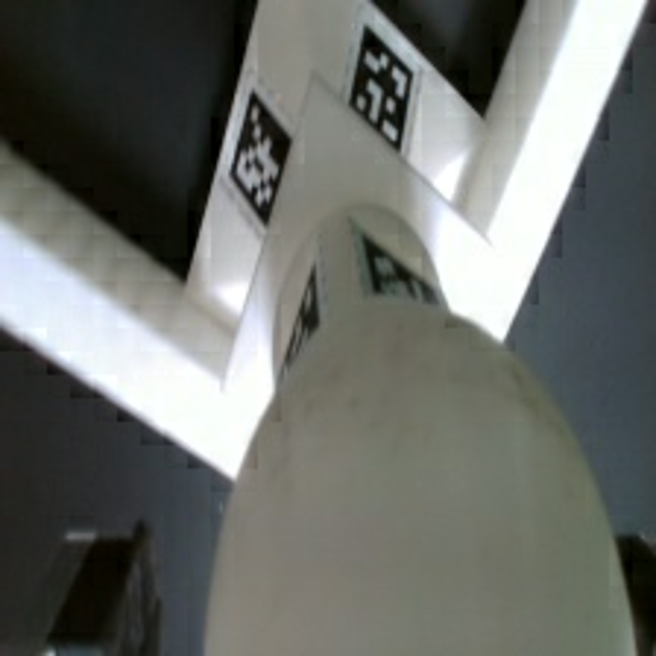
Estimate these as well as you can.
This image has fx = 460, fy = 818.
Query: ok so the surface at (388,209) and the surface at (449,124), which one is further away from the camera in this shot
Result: Between the surface at (388,209) and the surface at (449,124), the one lying at greater depth is the surface at (449,124).
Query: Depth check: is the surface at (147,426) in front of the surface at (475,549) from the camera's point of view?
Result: no
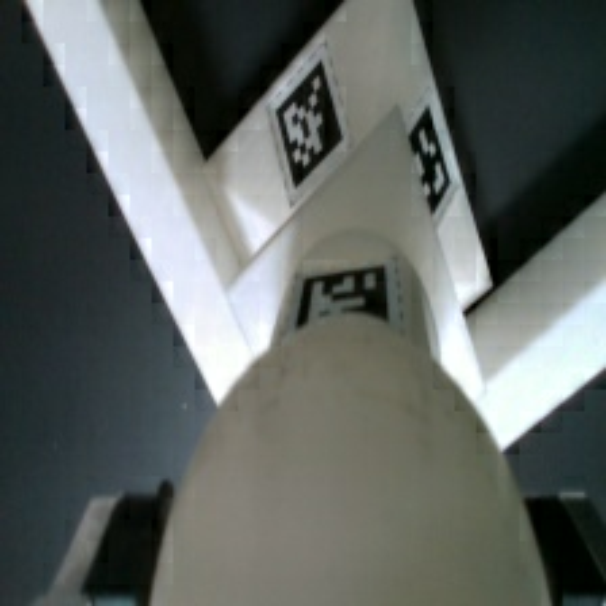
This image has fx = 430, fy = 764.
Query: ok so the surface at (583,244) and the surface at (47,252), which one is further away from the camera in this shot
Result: Between the surface at (583,244) and the surface at (47,252), the one lying at greater depth is the surface at (47,252).
